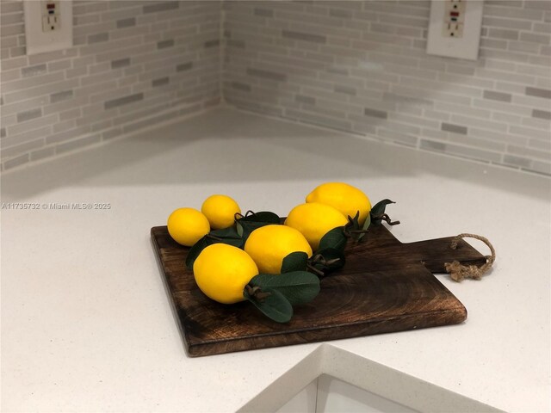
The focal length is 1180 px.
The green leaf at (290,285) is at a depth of 1.35 m.
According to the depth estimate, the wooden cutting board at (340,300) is 1.39 m from the camera.
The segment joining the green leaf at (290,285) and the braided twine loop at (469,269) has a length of 0.26 m.
